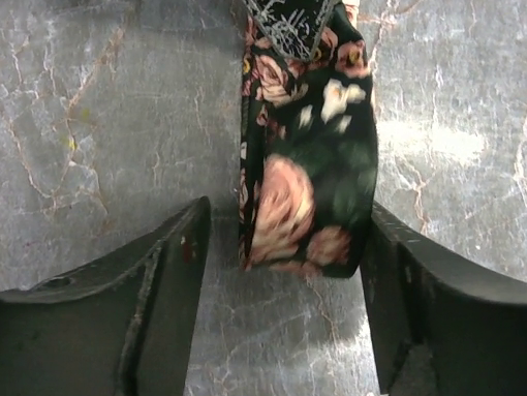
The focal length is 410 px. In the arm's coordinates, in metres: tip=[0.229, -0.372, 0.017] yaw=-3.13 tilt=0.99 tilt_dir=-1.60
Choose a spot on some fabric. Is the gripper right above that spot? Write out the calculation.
Fabric: pixel (309, 139)
Spot straight below the gripper: (282, 207)
Offset right in the picture ≈ 0.007 m
Offset up in the picture ≈ 0.021 m
Picture right, in the arm's axes = (cos(yaw), sin(yaw)) = (cos(-3.13), sin(-3.13)) = (-1.000, -0.012)
Picture up, in the arm's axes = (-sin(yaw), cos(yaw)) = (0.012, -1.000)
Move = offset right × picture right + offset up × picture up = 0.007 × (-1.000, -0.012) + 0.021 × (0.012, -1.000) = (-0.007, -0.021) m
Target = tip + move = (0.229, -0.372) + (-0.007, -0.021) = (0.222, -0.393) m
Length of the move = √((-0.007)² + (-0.021)²) = 0.022 m
Lined up (within 0.02 m)? 0.022 ≥ 0.02, so no
